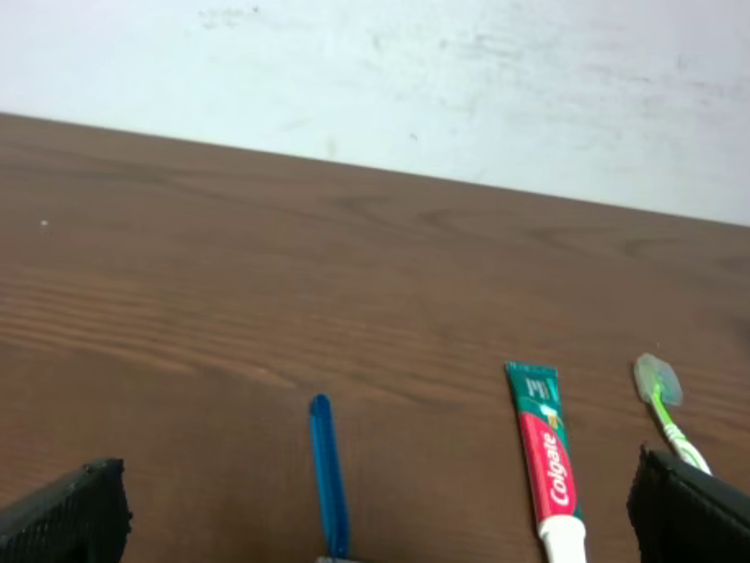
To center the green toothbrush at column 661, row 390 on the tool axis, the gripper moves 0.193 m right and 0.137 m down.
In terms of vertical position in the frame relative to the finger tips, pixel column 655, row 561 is further down.
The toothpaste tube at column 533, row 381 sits 0.265 m from the gripper's fingertips.
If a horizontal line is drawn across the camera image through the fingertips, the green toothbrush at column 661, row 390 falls above it.
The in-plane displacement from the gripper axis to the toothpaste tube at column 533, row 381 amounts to 0.105 m right and 0.126 m down.
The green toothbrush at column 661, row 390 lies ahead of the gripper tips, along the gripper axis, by 0.214 m.
